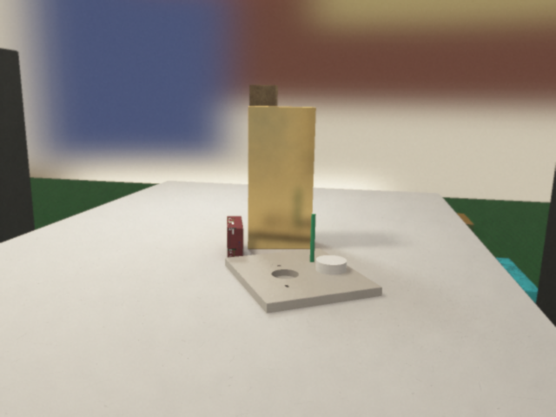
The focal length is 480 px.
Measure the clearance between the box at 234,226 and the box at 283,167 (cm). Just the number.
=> 0.8
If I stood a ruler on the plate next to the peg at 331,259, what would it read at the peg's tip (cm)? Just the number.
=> 1.2
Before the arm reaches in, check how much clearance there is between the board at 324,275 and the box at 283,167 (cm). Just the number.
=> 2.9
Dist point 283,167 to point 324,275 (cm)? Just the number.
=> 17.7
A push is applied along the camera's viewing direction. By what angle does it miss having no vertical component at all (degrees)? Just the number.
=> 12
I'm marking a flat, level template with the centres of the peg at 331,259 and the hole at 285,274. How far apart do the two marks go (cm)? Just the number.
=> 5.7
